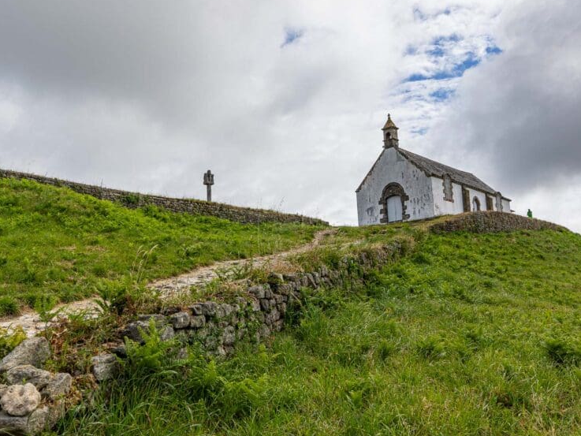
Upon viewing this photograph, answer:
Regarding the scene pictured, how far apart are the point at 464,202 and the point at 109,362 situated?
32393 millimetres

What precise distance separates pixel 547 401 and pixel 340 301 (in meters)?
4.12

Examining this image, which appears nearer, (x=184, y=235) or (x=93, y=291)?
(x=93, y=291)

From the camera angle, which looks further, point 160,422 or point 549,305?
point 549,305

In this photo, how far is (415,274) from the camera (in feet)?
38.5

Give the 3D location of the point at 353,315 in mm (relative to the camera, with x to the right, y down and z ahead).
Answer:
(1105, 1746, 7585)

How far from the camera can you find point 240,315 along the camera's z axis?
5845 mm

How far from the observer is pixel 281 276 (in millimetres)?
7243

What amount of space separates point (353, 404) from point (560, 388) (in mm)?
2559

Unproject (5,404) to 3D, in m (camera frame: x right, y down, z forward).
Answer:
(-1.96, 1.29, 2.77)

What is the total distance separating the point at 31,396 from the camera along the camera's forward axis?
2884 mm

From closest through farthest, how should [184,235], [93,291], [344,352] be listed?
[344,352], [93,291], [184,235]

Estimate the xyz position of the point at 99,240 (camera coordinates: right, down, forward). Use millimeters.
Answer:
(-5594, 655, 11971)

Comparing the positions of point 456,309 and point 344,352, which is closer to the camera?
point 344,352

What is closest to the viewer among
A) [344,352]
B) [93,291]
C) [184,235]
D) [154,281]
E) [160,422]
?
[160,422]

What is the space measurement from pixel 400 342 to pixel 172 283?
16.4 feet

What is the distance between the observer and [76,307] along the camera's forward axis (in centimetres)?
671

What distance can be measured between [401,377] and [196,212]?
52.2 ft

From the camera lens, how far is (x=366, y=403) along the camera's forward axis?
14.6 ft

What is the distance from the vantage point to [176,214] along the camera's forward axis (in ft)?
60.4

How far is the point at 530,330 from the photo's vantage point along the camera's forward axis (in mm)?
7405

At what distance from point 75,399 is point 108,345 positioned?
0.71 m

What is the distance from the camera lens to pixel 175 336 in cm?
455
